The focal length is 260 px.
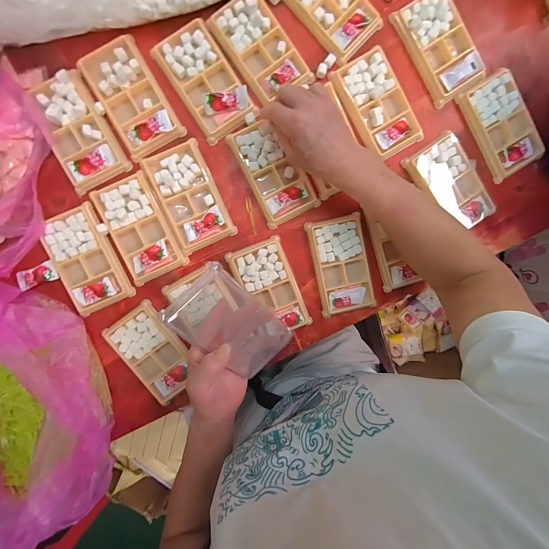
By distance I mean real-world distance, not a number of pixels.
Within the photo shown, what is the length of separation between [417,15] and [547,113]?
232 mm

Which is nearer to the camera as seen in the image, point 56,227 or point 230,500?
point 230,500

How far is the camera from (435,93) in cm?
36.4

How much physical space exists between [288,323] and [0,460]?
438 mm

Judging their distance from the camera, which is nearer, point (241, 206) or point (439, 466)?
point (439, 466)

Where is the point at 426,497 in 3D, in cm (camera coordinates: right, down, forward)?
(10.3, 15.1, 17.7)

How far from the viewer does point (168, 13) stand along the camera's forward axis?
32.5 centimetres

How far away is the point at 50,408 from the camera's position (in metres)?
0.33

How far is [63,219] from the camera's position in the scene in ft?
1.16

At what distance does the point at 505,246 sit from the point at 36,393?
0.67m

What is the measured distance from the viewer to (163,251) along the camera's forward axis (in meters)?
0.35

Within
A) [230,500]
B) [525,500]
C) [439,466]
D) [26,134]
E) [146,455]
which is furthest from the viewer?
[146,455]

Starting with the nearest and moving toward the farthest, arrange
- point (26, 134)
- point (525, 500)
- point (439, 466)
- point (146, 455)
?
point (525, 500)
point (439, 466)
point (26, 134)
point (146, 455)

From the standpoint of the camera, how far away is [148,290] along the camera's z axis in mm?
374

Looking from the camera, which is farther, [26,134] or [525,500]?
[26,134]

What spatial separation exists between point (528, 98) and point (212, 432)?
0.62 metres

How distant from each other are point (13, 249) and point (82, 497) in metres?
0.34

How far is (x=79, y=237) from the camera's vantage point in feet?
1.16

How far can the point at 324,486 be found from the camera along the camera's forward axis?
0.716 ft

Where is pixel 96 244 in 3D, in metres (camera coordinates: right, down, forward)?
(-0.245, -0.041, 0.359)

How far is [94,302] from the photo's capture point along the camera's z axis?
36.3cm

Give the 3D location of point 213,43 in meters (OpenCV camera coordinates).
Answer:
(-0.080, -0.302, 0.341)

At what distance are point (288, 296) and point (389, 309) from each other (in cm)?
56.5
